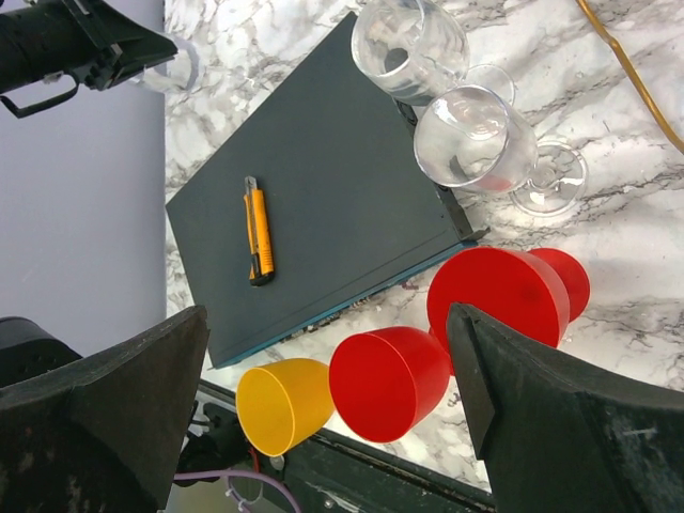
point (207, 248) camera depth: 64.0 centimetres
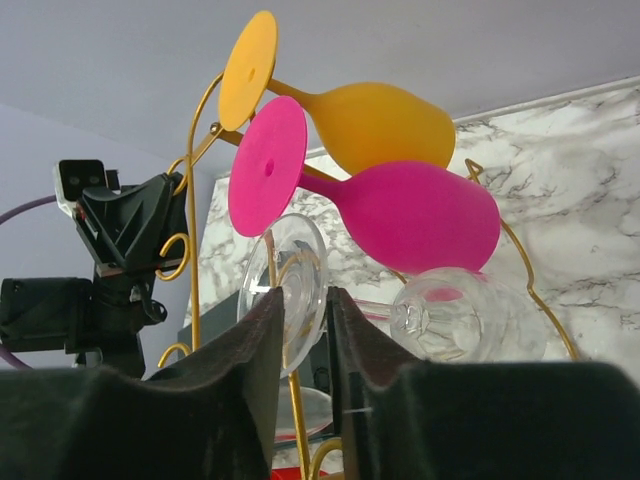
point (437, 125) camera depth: 29.5 centimetres
